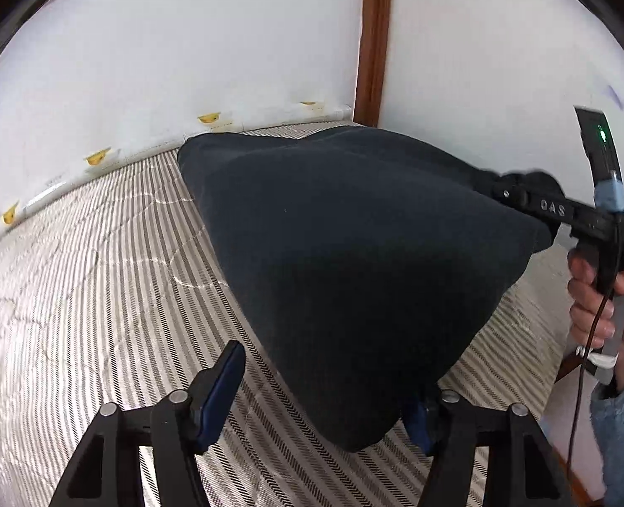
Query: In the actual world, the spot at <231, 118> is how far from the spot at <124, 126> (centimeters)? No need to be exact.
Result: Around 23 cm, point to point.
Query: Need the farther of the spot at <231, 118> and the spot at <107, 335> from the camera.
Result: My answer is the spot at <231, 118>.
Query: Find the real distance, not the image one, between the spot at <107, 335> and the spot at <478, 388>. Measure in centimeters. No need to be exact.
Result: Straight line: 24 cm.
